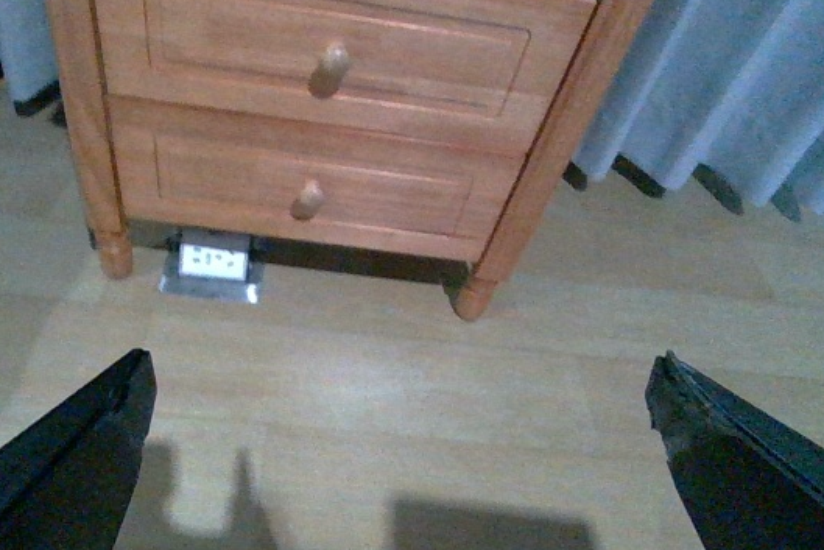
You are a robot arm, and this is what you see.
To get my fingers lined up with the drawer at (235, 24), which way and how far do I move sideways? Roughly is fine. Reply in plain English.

The horizontal offset in the image from the tool tip to the drawer at (235, 24) is 87 mm to the left.

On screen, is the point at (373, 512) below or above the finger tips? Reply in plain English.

In the shot, the point at (373, 512) is below the finger tips.

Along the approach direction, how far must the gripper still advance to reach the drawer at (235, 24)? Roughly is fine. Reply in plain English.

The along-axis distance from the fingertips to the drawer at (235, 24) works out to 398 mm.

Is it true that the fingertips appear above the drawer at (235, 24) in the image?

No.

